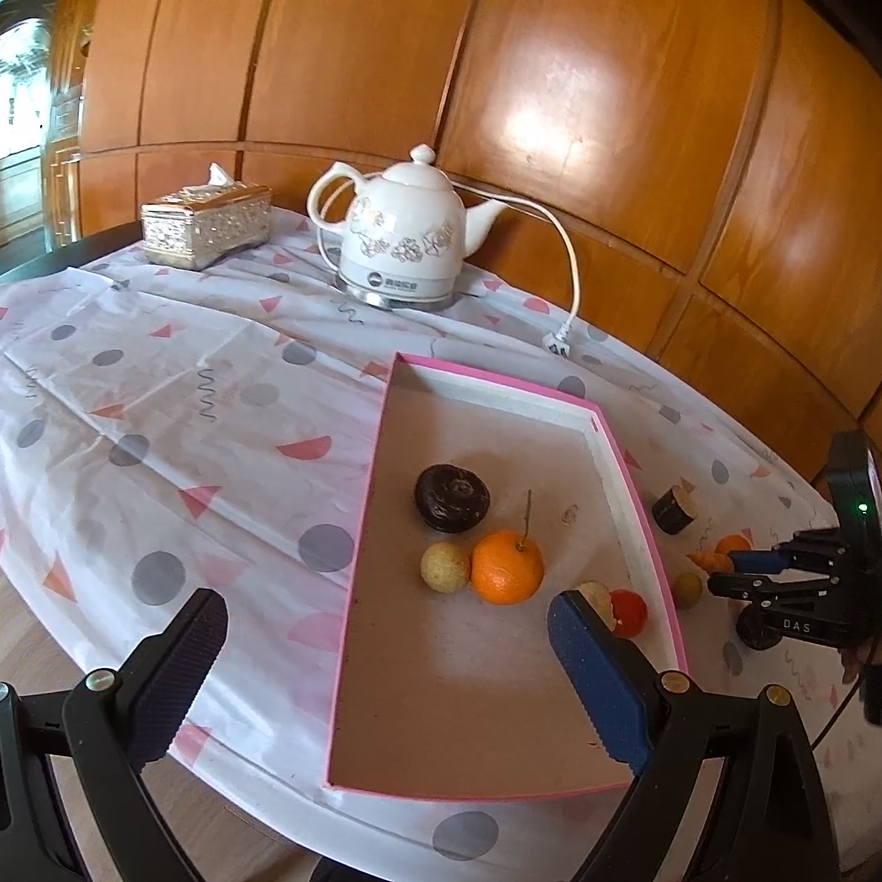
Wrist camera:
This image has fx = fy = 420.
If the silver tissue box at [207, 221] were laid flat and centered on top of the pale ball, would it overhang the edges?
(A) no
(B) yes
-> B
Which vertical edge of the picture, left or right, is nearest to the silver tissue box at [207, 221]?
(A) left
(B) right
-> A
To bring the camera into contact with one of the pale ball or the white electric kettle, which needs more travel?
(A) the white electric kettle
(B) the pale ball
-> A
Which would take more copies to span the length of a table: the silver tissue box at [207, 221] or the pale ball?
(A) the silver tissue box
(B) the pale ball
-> B
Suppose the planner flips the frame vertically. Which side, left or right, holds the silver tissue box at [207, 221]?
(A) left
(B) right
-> A
